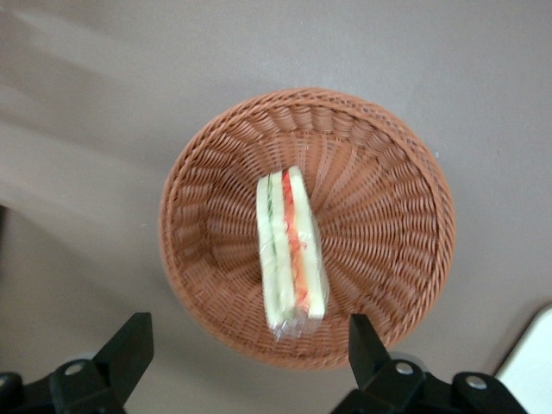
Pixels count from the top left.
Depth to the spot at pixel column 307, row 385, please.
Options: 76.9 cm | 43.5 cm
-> 43.5 cm
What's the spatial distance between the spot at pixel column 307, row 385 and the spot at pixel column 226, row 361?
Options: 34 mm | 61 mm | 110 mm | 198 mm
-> 110 mm
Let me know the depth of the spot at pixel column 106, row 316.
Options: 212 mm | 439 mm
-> 439 mm
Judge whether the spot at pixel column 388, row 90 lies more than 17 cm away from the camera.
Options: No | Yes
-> Yes
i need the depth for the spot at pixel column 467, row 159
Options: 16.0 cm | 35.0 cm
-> 35.0 cm
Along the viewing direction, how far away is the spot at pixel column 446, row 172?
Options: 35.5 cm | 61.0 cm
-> 35.5 cm
